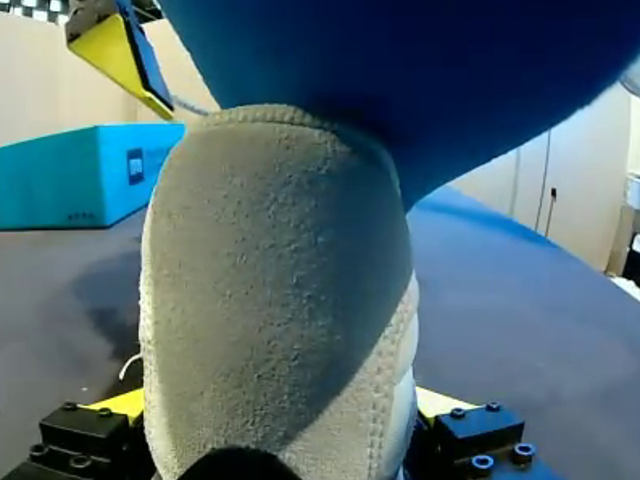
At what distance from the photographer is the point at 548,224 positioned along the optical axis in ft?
6.895

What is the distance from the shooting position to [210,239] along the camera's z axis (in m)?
0.069

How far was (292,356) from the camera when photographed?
0.218 ft

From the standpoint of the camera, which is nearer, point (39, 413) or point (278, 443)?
point (278, 443)

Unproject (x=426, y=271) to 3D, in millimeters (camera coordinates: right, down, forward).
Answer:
(100, 29, 309)

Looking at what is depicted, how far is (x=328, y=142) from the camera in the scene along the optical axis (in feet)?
0.225

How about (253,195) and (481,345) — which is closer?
(253,195)

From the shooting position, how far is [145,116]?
2.464 m

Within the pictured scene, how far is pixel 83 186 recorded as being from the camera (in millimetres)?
370

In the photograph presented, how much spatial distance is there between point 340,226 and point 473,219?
1.688ft

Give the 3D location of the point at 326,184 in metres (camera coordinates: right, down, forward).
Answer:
(0.001, -0.011, 0.068)

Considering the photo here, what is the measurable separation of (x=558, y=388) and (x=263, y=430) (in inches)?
7.23

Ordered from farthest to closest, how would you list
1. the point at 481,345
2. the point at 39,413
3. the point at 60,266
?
1. the point at 60,266
2. the point at 481,345
3. the point at 39,413

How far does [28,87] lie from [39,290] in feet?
7.673

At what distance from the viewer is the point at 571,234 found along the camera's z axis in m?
2.076

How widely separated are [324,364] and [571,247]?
282.2 cm

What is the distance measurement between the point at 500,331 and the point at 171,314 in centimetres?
22.3

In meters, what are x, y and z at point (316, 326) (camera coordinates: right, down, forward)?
(0.000, 0.017, 0.067)

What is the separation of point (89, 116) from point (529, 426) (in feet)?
9.387

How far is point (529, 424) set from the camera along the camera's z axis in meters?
0.130

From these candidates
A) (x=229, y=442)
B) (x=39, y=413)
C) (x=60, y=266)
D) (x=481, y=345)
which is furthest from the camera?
(x=60, y=266)

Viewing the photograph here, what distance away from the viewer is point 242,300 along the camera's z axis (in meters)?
0.068
